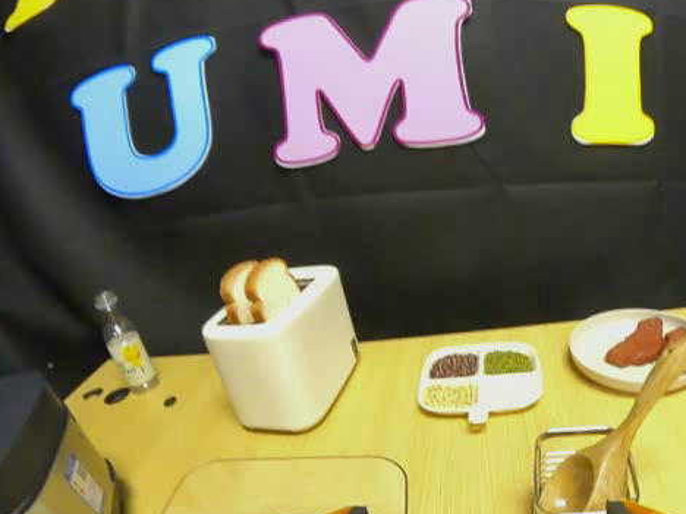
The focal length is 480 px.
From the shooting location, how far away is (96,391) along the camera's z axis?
818 millimetres

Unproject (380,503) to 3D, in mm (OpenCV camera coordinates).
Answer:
(20, 242, 363)

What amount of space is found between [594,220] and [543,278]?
0.156 metres

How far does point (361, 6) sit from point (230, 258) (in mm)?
549

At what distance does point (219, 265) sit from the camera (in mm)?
866

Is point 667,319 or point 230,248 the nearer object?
point 667,319

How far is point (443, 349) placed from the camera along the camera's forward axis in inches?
26.58

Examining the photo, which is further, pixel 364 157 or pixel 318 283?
pixel 364 157

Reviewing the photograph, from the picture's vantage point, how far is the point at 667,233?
0.737 metres

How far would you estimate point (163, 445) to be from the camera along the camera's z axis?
1.944ft

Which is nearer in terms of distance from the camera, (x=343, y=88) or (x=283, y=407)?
(x=283, y=407)

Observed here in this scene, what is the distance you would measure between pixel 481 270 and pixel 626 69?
50.2 centimetres

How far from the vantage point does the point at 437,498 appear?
15.32 inches

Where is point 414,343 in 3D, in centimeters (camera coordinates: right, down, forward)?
(11.1, 15.6, 73.5)

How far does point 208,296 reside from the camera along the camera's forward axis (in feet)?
2.906

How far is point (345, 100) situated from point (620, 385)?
0.645m

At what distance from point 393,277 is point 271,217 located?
24.9cm

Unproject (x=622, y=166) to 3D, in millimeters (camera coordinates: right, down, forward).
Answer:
(481, -200, 719)

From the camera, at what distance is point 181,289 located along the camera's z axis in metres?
0.887

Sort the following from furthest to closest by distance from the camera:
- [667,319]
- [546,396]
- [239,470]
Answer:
[667,319]
[546,396]
[239,470]

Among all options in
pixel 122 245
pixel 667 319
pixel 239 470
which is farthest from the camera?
pixel 122 245

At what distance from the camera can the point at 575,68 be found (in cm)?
68.8

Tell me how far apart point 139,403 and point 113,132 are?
549 mm
